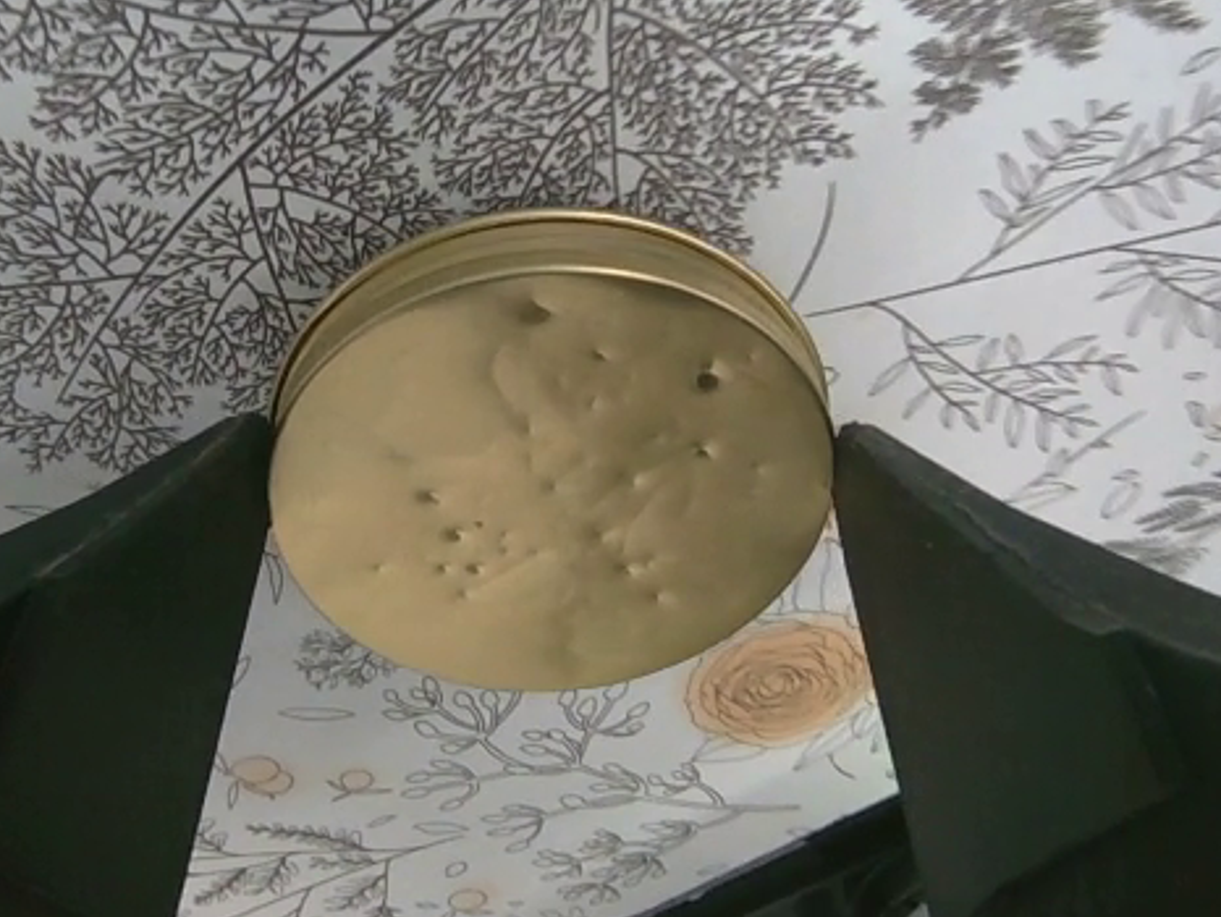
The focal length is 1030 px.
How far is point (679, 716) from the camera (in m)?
0.212
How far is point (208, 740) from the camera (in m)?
0.123
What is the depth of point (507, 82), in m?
0.135
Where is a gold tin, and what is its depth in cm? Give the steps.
Position in the image: (548, 480)
Opposite edges: (276, 449), (829, 449)
Span in pixels = 829 − 276 = 553 px
Actual span ≈ 7.7 cm
Depth = focal length × actual span ÷ span in pixels = 1030 × 7.7 ÷ 553 = 14.3 cm
